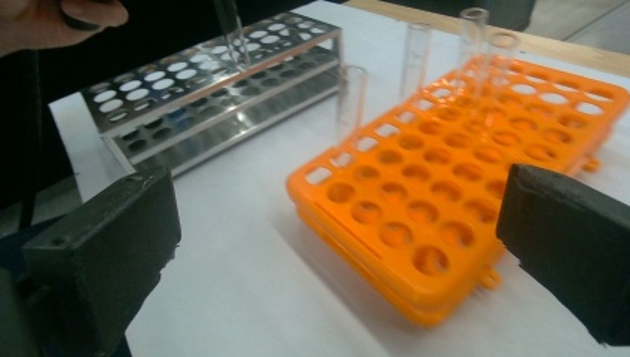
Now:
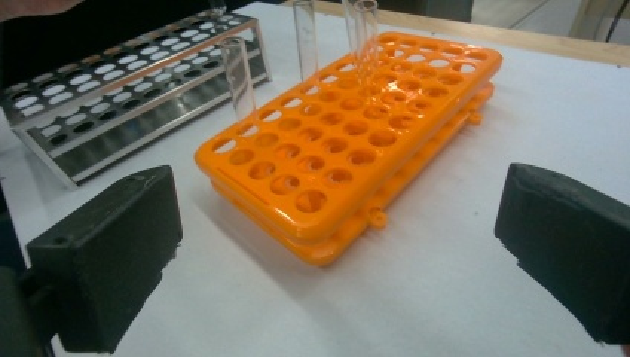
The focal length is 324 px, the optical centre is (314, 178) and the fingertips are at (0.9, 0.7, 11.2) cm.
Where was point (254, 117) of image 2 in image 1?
[347, 144]
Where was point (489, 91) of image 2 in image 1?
[608, 133]
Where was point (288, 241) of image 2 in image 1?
[392, 294]
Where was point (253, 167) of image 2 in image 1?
[355, 207]
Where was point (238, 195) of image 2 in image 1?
[339, 237]
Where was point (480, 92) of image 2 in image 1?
[602, 136]
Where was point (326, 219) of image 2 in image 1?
[450, 287]
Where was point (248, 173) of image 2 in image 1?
[352, 214]
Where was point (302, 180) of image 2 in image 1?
[415, 232]
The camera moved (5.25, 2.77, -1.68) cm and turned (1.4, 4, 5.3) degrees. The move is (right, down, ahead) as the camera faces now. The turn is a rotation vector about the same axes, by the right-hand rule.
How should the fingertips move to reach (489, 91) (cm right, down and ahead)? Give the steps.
Same point in image 1: (608, 133)
Lens distortion: small
Without the rotation = (608, 133) rotated by (-1.4, -4, -5.3) degrees = (564, 119)
Shift in x = 564 - 489 = 75 px
Pixels from centre = 564 - 314 = 250 px
Depth = (focal length * move right - pixels from centre * move ahead) / shift = (324 * 5.25 - 250 * (-1.68)) / 75 = (1701 - (-420)) / 75 = 2121 / 75 = 28.3 cm
Right of the camera = (x - centre x) * depth / focal length = (489 - 314) * 28.3 / 324 = 15.3 cm
Down from the camera = (y - centre y) * depth / focal length = (91 - 178) * 28.3 / 324 = -7.6 cm
Offset = (right, down, depth) - fingertips = (15.3, -7.6, 28.3) - (0.9, 0.7, 11.2) = (14.4, -8.3, 17.1) cm
Between the fingers? no
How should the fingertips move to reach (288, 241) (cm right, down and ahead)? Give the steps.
Same point in image 1: (392, 294)
Lens distortion: small
Without the rotation = (392, 294) rotated by (-1.4, -4, -5.3) degrees = (380, 294)
Shift in x = 380 - 288 = 92 px
Pixels from centre = 380 - 314 = 66 px
Depth = (focal length * move right - pixels from centre * move ahead) / shift = (324 * 5.25 - 66 * (-1.68)) / 92 = (1701 - (-110.88)) / 92 = 1811.88 / 92 = 19.7 cm
Right of the camera = (x - centre x) * depth / focal length = (288 - 314) * 19.7 / 324 = -1.6 cm
Down from the camera = (y - centre y) * depth / focal length = (241 - 178) * 19.7 / 324 = 3.8 cm
Offset = (right, down, depth) - fingertips = (-1.6, 3.8, 19.7) - (0.9, 0.7, 11.2) = (-2.5, 3.1, 8.5) cm
Between the fingers? no
